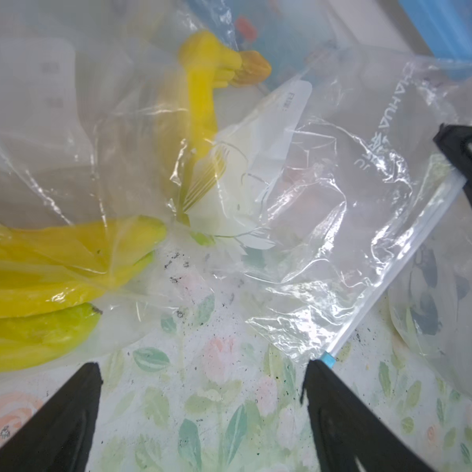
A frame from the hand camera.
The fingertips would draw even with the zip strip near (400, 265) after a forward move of 10.4 cm.
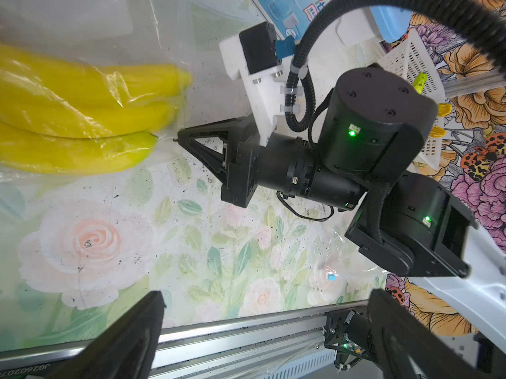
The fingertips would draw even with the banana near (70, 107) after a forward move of 13.0 cm.
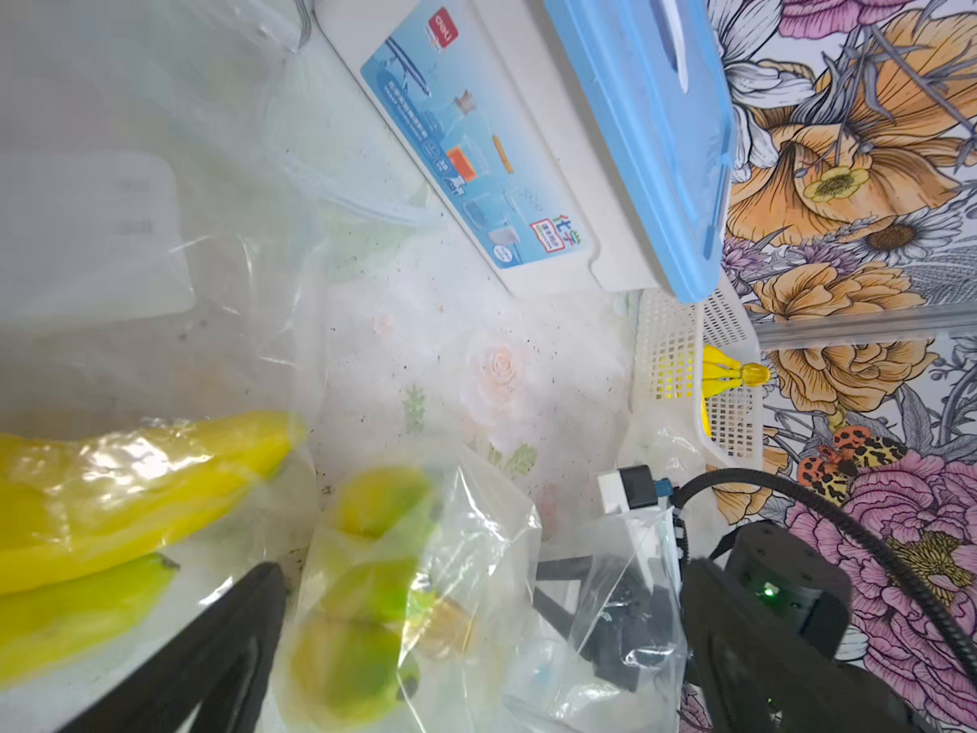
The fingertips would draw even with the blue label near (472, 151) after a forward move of 26.6 cm.
